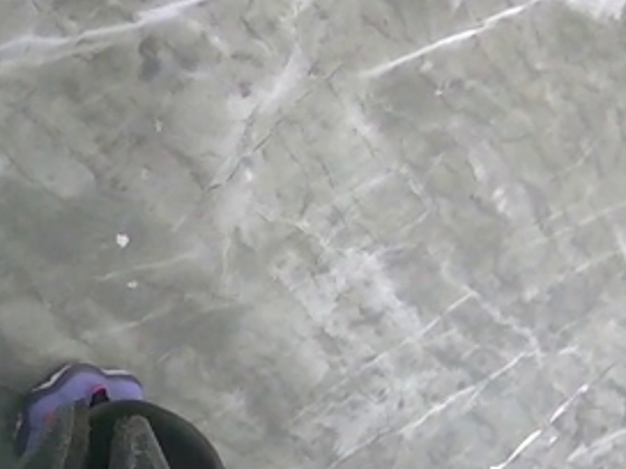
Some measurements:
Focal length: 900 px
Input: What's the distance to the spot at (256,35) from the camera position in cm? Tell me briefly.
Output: Looks like 20.1 cm.
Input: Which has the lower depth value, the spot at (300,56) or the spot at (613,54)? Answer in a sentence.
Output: The spot at (300,56) is closest.
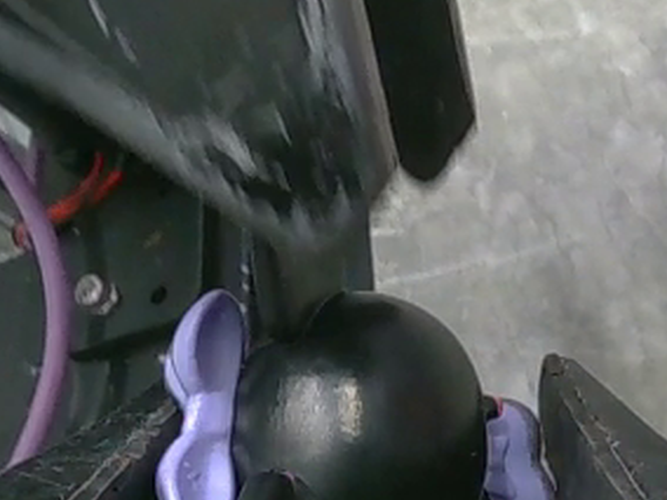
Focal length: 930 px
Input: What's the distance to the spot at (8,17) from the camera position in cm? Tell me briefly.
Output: Looks like 8.5 cm.
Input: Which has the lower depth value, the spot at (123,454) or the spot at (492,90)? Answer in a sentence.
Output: The spot at (123,454) is closest.
